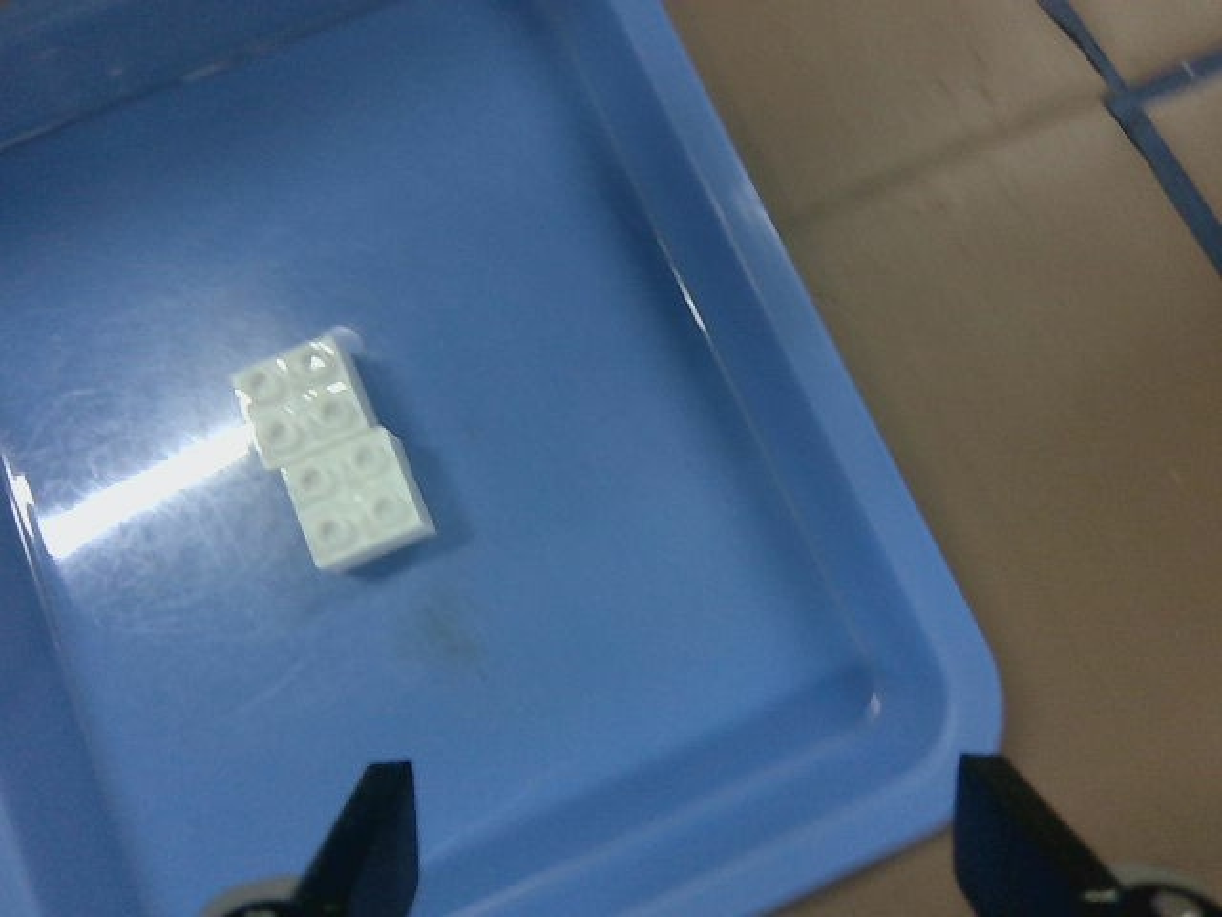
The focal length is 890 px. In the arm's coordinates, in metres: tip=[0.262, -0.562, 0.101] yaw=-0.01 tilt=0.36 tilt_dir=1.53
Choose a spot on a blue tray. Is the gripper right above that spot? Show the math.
Blue tray: pixel (680, 677)
Going straight down, the gripper lands at: (654, 743)
Error right in the picture ≈ 0.008 m
Error up in the picture ≈ 0.019 m
Picture right, in the arm's axes = (cos(yaw), sin(yaw)) = (cos(-0.01), sin(-0.01)) = (1.000, -0.010)
Picture up, in the arm's axes = (-sin(yaw), cos(yaw)) = (0.010, 1.000)
Move = error right × picture right + error up × picture up = 0.008 × (1.000, -0.010) + 0.019 × (0.010, 1.000) = (0.008, 0.019) m
New position = tip + move = (0.262, -0.562) + (0.008, 0.019) = (0.270, -0.543) m
Length of the move = √(0.008² + 0.019²) = 0.021 m
Lined up (within 0.02 m)? 0.021 ≥ 0.02, so no
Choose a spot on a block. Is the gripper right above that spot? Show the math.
Block: pixel (354, 491)
Going straight down, the gripper lands at: (654, 743)
Error right in the picture ≈ -0.085 m
Error up in the picture ≈ 0.071 m
Picture right, in the arm's axes = (cos(yaw), sin(yaw)) = (cos(-0.01), sin(-0.01)) = (1.000, -0.010)
Picture up, in the arm's axes = (-sin(yaw), cos(yaw)) = (0.010, 1.000)
Move = error right × picture right + error up × picture up = -0.085 × (1.000, -0.010) + 0.071 × (0.010, 1.000) = (-0.084, 0.072) m
New position = tip + move = (0.262, -0.562) + (-0.084, 0.072) = (0.178, -0.490) m
Length of the move = √((-0.084)² + 0.072²) = 0.111 m
Lined up (within 0.02 m)? 0.111 ≥ 0.02, so no
